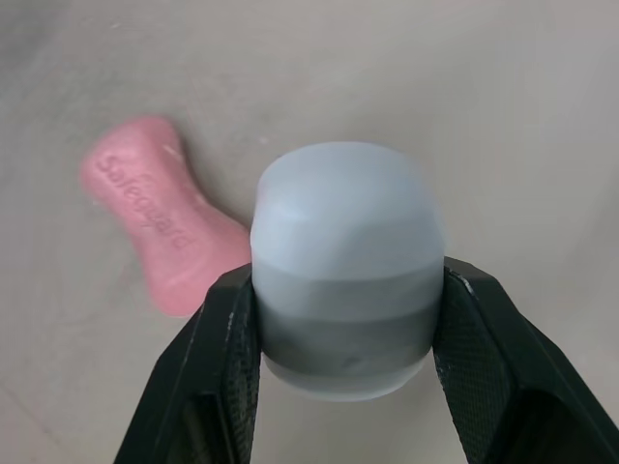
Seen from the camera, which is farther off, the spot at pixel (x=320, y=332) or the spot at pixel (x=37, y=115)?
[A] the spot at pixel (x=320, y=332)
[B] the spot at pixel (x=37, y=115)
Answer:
B
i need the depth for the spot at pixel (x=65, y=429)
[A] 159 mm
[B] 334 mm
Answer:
A
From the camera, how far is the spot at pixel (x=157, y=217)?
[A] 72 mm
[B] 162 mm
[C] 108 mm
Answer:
B
